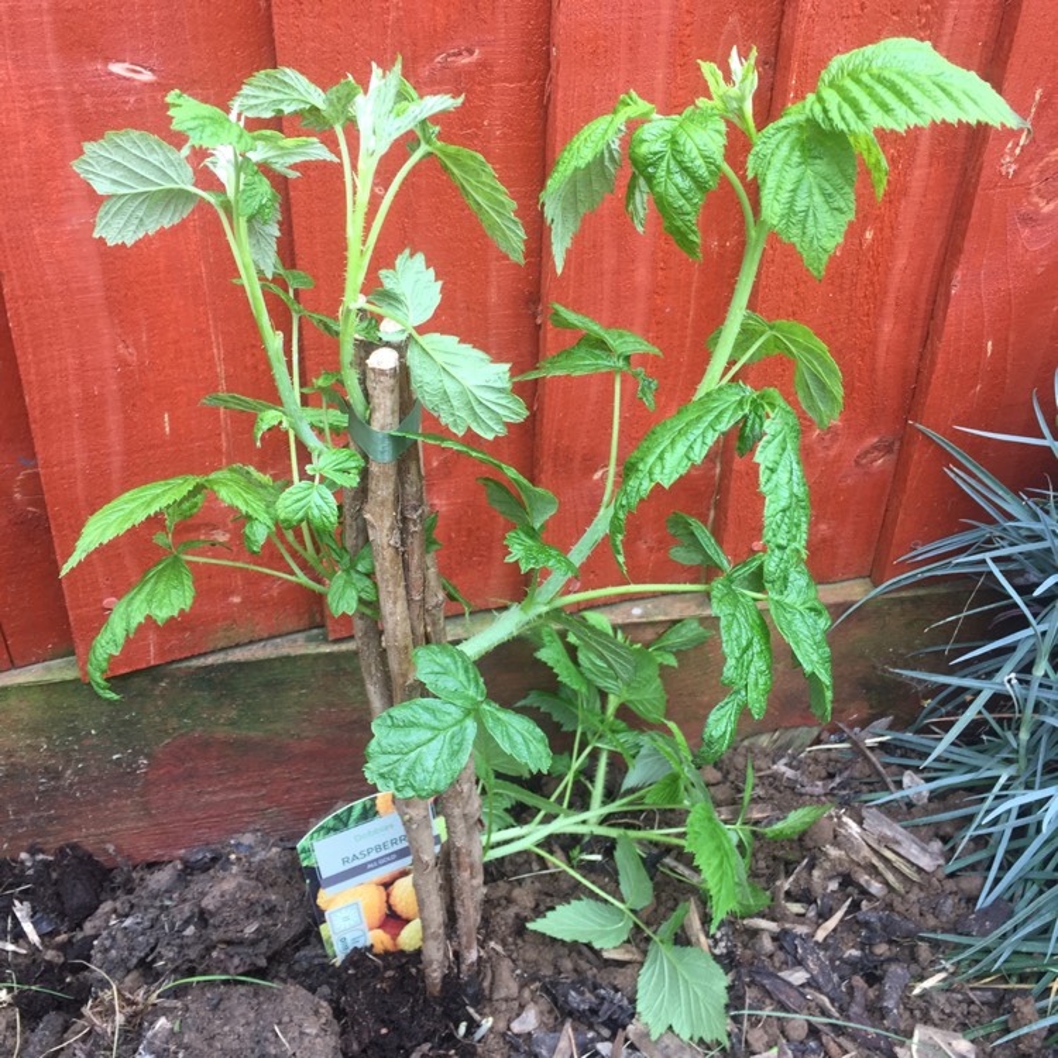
how about the green plastic tie, is it farther than 2 m from the camera
Reply YES or NO.

NO.

how much farther is pixel x=638, y=621 compared to the green stem at x=354, y=265

About 0.53 m.

What is the distance between the camera and pixel x=323, y=282?

About 1.26 m.

I need to know if pixel x=203, y=660 is closer than 3 m to the camera. Reply YES or NO.

YES.

Find the real distance, not the image one, between the green plastic tie at x=385, y=439 and the green stem at x=354, y=265.

About 0.13 m.

How far is pixel x=323, y=282 to pixel x=638, y=621?

About 0.45 m.

